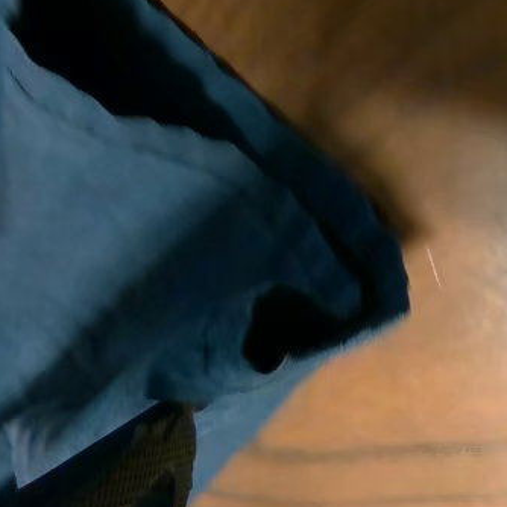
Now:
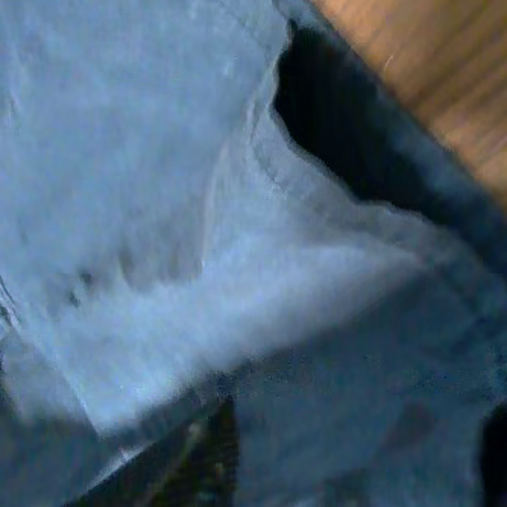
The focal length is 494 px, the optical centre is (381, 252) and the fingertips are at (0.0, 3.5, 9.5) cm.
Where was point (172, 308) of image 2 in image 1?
[13, 266]
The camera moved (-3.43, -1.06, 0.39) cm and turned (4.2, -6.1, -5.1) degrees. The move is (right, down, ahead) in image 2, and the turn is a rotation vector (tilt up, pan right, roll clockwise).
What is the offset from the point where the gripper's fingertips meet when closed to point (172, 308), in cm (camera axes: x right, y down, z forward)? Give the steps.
Match in image 1: (13, 266)
Lens distortion: small
Without the rotation = (13, 266) rotated by (-4.2, 6.1, 5.1) degrees = (87, 272)
Parallax in x = 87 - 172 = -85 px
Pixels from centre = 87 - 381 = -294 px
Depth = (focal length * move right - pixels from centre * move ahead) / parallax = (494 * (-3.43) - (-294) * 0.39) / (-85) = (-1694.42 - (-114.66)) / (-85) = -1579.76 / (-85) = 18.6 cm
Right of the camera = (x - centre x) * depth / focal length = (172 - 381) * 18.6 / 494 = -7.9 cm
Down from the camera = (y - centre y) * depth / focal length = (308 - 252) * 18.6 / 494 = 2.1 cm
Offset = (right, down, depth) - fingertips = (-7.9, 2.1, 18.6) - (0.0, 3.5, 9.5) = (-7.9, -1.4, 9.1) cm
Between the fingers? no
